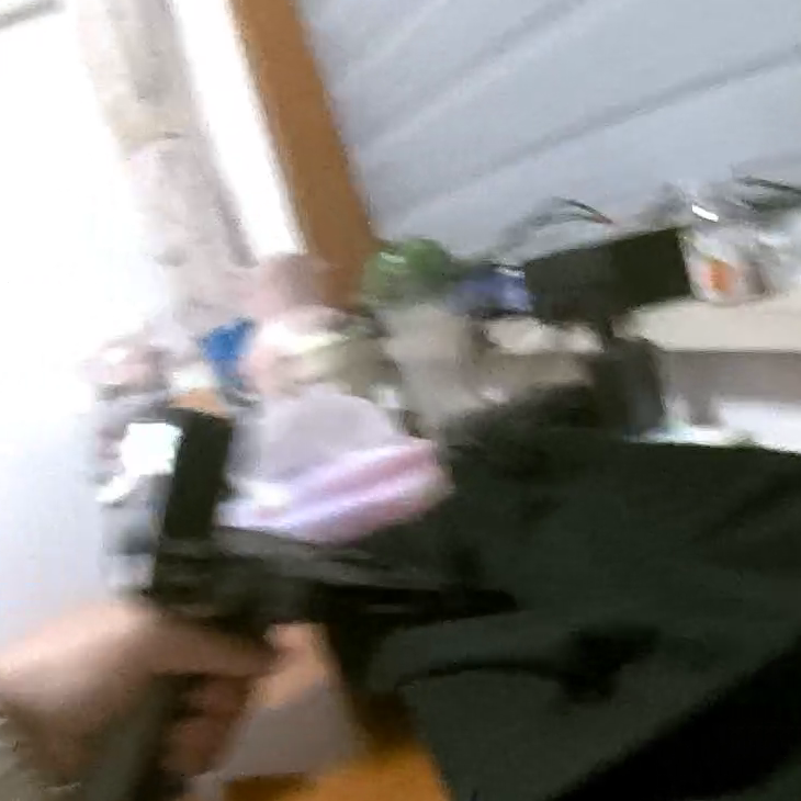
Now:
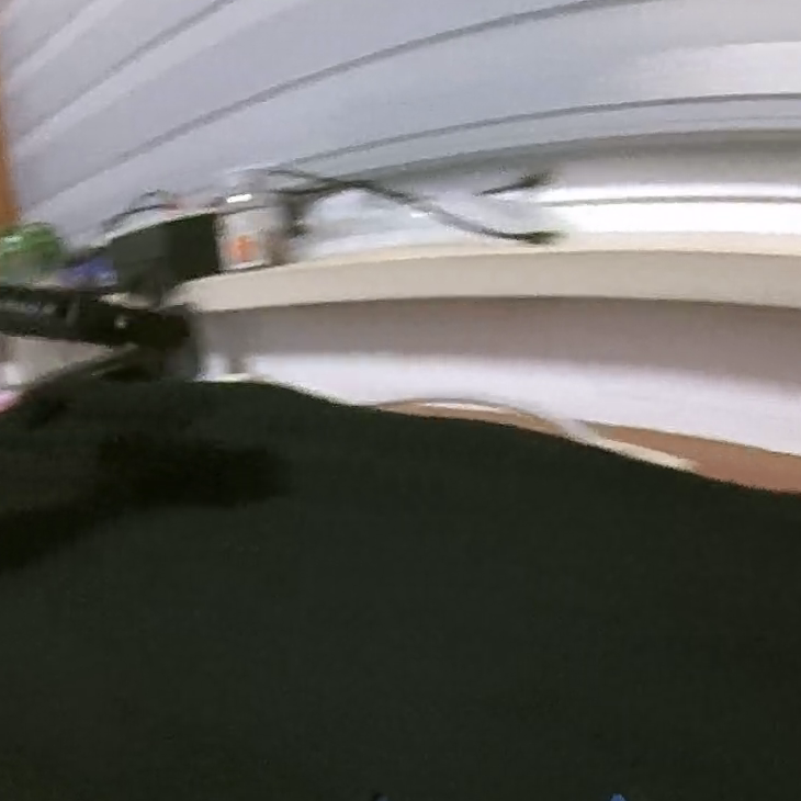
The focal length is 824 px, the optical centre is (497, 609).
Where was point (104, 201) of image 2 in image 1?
[493, 211]
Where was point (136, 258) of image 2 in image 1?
[567, 282]
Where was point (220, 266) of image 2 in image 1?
[688, 293]
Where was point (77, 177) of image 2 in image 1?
[449, 184]
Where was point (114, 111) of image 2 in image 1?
[486, 109]
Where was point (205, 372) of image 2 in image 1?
[671, 419]
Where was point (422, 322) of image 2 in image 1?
out of view
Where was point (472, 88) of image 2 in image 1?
out of view
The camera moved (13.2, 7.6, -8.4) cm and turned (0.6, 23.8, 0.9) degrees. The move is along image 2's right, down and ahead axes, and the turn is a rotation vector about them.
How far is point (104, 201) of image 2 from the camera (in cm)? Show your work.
Match in image 1: (493, 211)
Lens distortion: too large to triangulate
Depth by eye ≈ 85.0 cm
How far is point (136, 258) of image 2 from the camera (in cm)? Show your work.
Match in image 1: (567, 282)
Lens distortion: too large to triangulate
Depth by eye ≈ 63.8 cm
